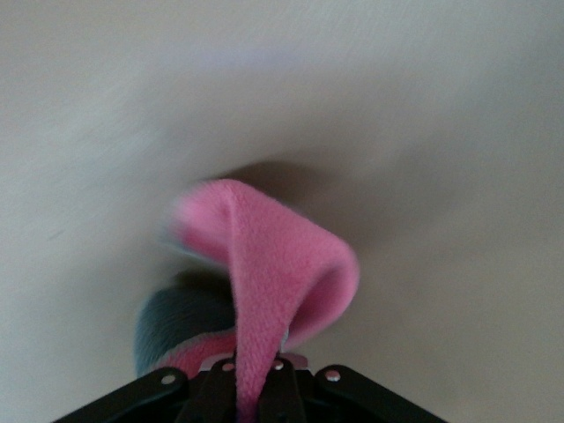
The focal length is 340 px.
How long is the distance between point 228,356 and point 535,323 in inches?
6.68

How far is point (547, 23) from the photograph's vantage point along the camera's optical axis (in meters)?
0.13

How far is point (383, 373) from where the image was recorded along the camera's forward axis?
0.685ft

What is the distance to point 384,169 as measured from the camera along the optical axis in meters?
0.16

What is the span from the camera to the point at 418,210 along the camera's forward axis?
164 millimetres

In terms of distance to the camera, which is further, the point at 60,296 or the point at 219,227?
the point at 60,296

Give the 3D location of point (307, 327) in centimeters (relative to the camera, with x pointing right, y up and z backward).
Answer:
(1.1, -5.3, -15.8)

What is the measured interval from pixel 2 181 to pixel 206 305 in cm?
12.7

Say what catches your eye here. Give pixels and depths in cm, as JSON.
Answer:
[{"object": "cloth", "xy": [269, 264], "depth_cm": 12.5}]

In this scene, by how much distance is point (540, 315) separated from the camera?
0.599 ft

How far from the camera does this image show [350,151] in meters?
0.15

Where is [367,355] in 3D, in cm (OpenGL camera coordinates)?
(5.1, -8.7, -20.7)

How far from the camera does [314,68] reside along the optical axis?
0.14 m

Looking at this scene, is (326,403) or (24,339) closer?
(326,403)

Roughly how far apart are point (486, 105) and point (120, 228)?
0.615 feet

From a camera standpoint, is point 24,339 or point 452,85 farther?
point 24,339

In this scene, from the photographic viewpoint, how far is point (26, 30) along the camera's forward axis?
147 mm
